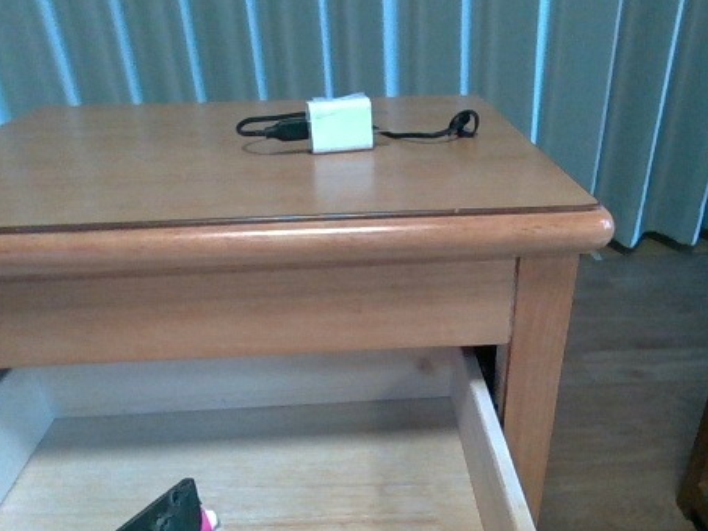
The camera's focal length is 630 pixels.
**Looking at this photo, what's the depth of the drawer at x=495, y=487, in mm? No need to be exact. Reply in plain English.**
About 368mm.

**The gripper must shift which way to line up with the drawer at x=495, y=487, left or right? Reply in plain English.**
For the drawer at x=495, y=487, it's right.

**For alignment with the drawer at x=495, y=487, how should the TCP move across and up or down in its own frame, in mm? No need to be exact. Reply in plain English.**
It's 51mm to the right and 182mm down in the gripper's frame.

